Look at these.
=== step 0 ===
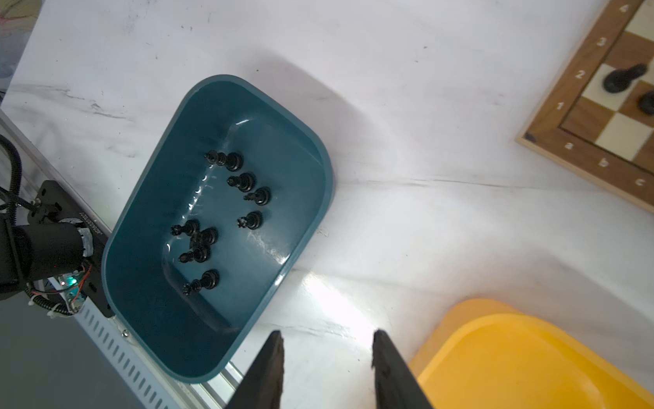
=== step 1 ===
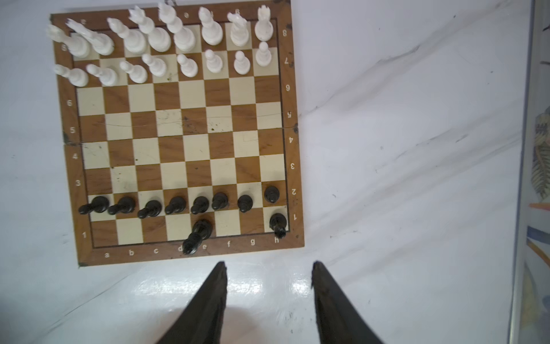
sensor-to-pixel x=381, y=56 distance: 21 centimeters
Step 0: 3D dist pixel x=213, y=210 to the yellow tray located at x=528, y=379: 33 centimeters
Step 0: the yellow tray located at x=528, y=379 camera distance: 23 centimeters
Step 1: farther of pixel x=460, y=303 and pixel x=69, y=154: pixel x=460, y=303
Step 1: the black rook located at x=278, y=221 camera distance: 19 centimeters
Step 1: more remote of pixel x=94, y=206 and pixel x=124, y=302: pixel x=124, y=302
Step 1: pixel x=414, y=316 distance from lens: 23 centimeters
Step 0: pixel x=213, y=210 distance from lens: 30 centimeters
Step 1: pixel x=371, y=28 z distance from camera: 21 centimeters
